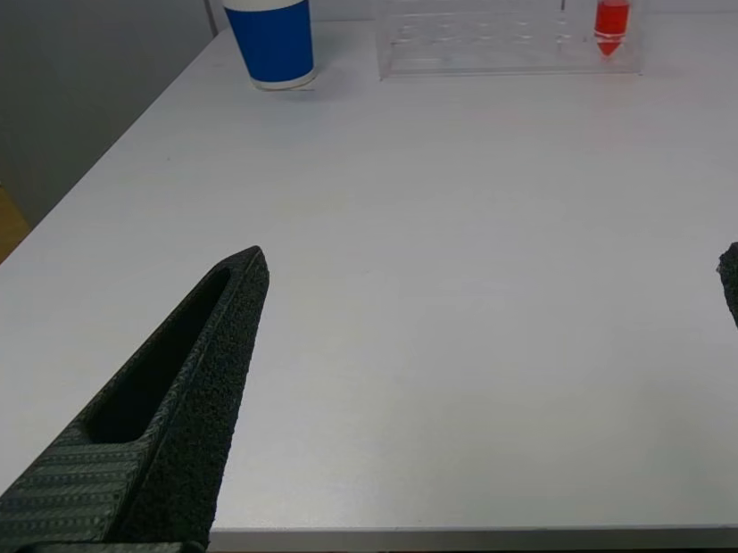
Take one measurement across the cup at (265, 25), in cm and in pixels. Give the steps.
Real span ≈ 6.6 cm
Endpoints: (232, 28), (309, 22)
Span in the image = √((309 − 232)² + (28 − 22)²) = 77 px
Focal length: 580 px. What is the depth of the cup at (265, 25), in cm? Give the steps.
Depth = focal length × real span ÷ span in the image = 580 × 6.6 ÷ 77 = 49.7 cm
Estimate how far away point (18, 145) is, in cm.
91.1
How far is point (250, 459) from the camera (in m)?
0.243
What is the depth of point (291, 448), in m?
0.247
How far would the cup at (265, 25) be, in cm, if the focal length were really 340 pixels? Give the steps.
Depth = focal length × real span ÷ span in the image = 340 × 6.6 ÷ 77 = 29.1 cm
